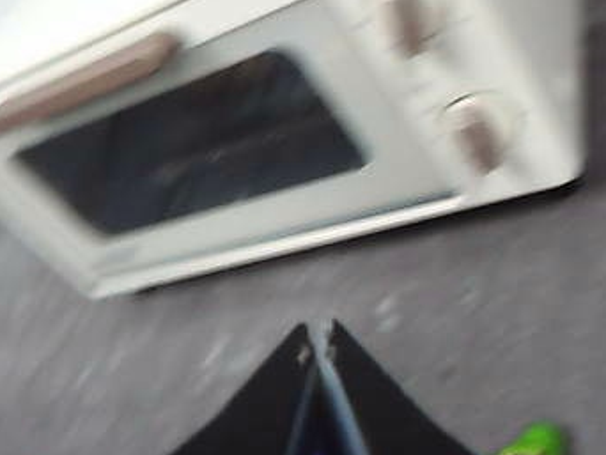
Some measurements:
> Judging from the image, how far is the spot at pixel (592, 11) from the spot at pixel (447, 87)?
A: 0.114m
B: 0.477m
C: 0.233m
C
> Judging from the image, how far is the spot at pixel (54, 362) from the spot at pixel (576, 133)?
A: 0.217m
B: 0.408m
B
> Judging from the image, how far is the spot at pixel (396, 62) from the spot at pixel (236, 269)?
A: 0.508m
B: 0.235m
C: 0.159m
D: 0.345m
B
